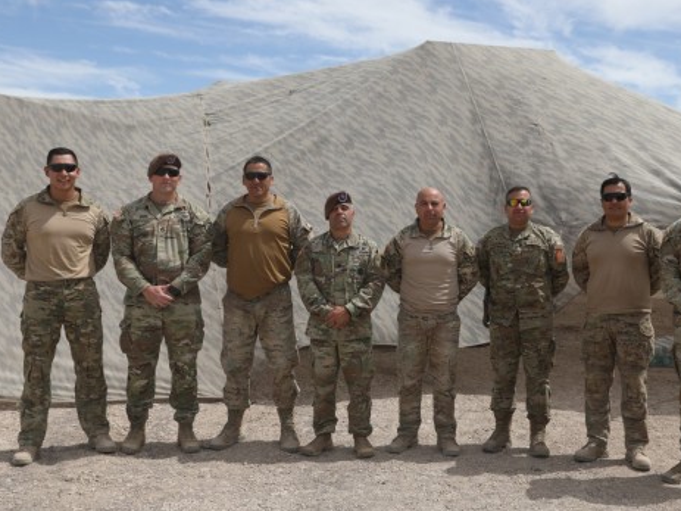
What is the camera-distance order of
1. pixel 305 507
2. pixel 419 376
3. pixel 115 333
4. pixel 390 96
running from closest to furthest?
pixel 305 507
pixel 419 376
pixel 115 333
pixel 390 96

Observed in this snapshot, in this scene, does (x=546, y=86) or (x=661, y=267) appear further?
(x=546, y=86)

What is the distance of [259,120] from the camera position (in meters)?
8.92

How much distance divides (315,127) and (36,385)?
4.17 metres

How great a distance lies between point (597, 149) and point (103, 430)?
541cm

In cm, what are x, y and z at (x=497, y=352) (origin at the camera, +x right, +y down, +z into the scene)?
(108, 67, 555)

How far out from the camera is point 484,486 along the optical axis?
497 cm

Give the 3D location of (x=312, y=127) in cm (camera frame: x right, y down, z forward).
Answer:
(-29, -133, 854)

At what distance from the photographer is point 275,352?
220 inches

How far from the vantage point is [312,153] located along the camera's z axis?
8.30m

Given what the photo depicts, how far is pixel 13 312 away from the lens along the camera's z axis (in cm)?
708

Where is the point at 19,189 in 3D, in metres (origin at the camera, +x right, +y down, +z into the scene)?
(-2.86, -0.59, 7.52)

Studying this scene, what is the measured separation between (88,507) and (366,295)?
2084 millimetres

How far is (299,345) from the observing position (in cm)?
741

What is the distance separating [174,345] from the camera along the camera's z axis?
5.49 m

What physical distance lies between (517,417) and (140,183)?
412 cm

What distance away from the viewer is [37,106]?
7.97m

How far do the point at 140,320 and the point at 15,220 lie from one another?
103cm

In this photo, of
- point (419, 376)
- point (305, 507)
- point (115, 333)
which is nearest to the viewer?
point (305, 507)

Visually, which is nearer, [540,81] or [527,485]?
[527,485]

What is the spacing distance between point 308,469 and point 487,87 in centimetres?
521

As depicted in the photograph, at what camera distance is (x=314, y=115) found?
870 cm

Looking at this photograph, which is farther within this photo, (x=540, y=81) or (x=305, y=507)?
(x=540, y=81)
